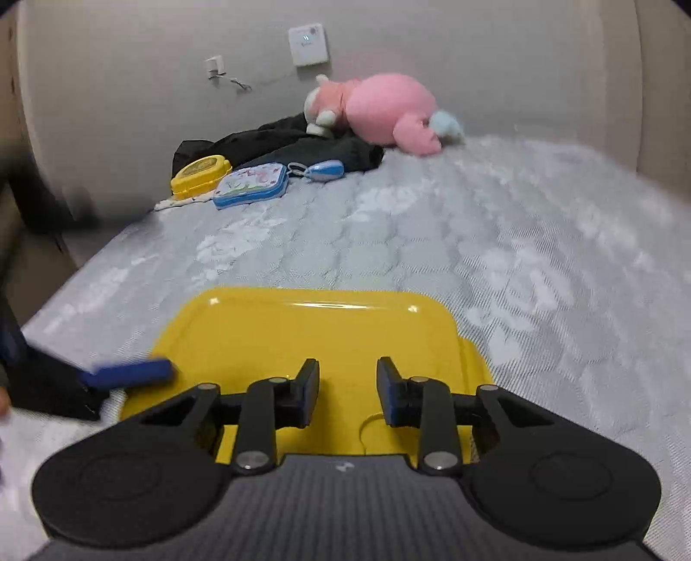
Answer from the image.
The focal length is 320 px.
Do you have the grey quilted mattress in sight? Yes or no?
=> Yes.
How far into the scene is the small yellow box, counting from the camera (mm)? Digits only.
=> 689
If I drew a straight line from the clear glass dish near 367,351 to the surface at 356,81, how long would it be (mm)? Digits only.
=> Not in this picture.
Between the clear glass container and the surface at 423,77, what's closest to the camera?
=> Not in view.
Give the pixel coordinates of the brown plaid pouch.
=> Not in view.
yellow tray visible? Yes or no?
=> Yes.
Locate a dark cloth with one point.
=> 294,147
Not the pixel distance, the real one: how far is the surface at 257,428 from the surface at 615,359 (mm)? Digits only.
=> 296
